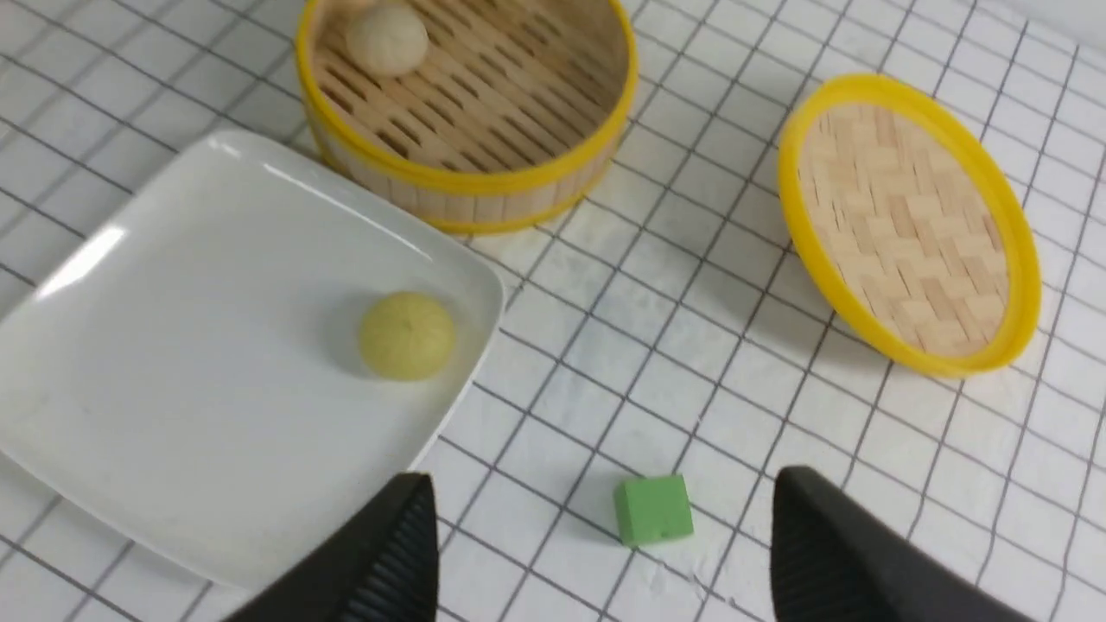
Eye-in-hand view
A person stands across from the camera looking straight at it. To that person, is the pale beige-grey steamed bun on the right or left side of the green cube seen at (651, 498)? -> right
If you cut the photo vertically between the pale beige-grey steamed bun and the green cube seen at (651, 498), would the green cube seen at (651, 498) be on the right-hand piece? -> yes
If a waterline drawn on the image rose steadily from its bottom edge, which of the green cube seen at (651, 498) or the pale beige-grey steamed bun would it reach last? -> the pale beige-grey steamed bun
